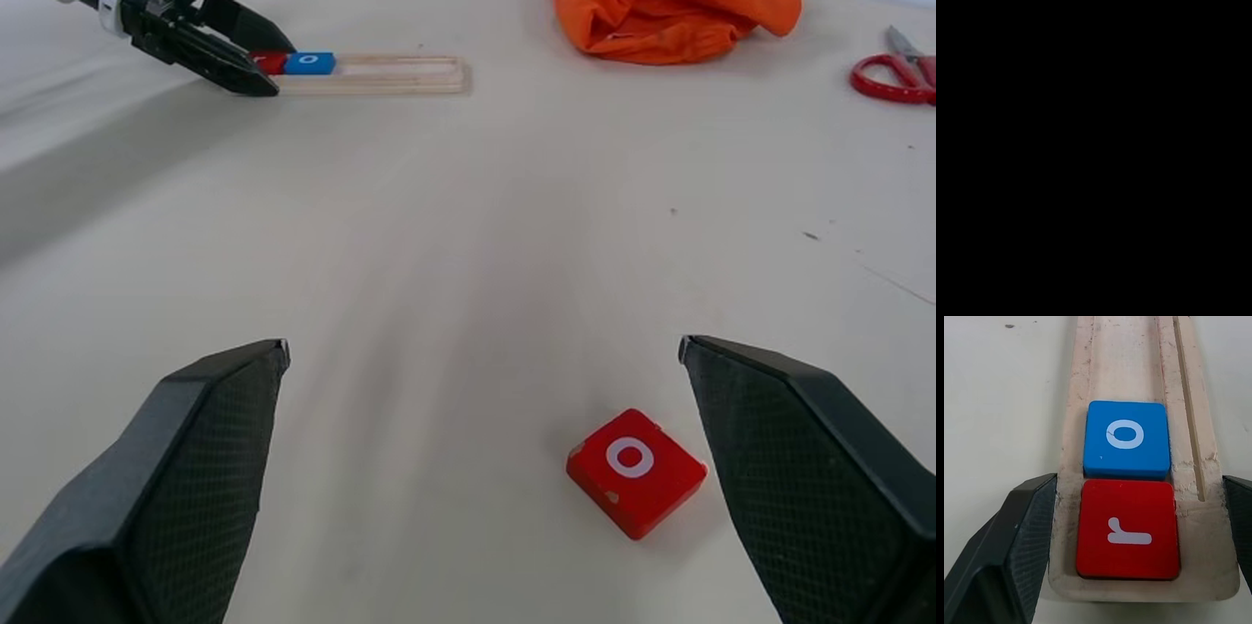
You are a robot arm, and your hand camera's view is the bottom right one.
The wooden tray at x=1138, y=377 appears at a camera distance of 13 cm.
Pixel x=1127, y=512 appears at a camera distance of 9 cm.
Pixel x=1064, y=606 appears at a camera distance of 9 cm.
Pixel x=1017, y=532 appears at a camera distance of 6 cm.
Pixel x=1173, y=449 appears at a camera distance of 11 cm.
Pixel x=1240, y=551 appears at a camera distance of 8 cm.
